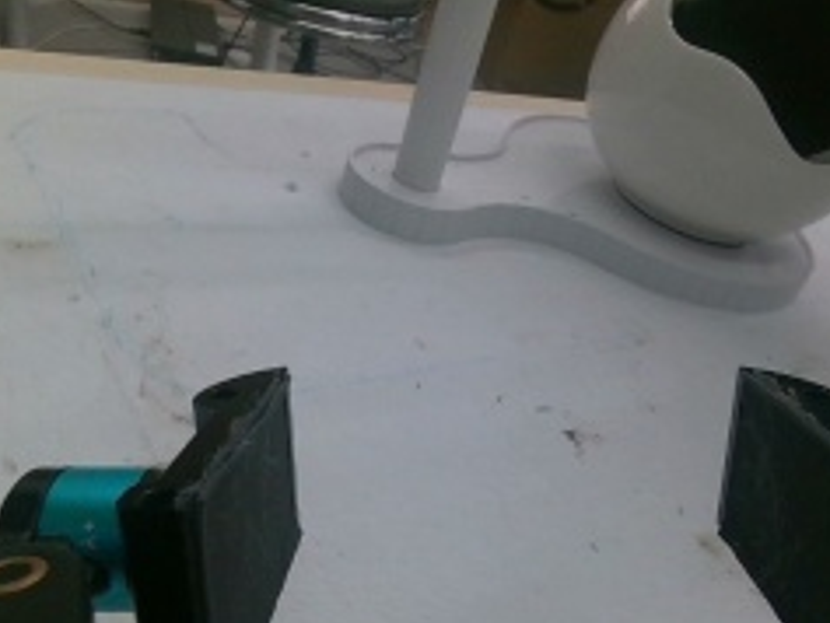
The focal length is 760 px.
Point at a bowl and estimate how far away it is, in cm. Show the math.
Position in the image: (709, 155)
Opposite edges: (595, 59), (817, 218)
Size in pixels = √((817 − 595)² + (218 − 59)²) = 273 px
Real size ≈ 12.0 cm
Depth = focal length × real size / size in pixels = 760 × 12.0 / 273 = 33.4 cm
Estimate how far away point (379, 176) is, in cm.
30.5
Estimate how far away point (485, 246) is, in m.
0.316
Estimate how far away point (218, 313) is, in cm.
23.2
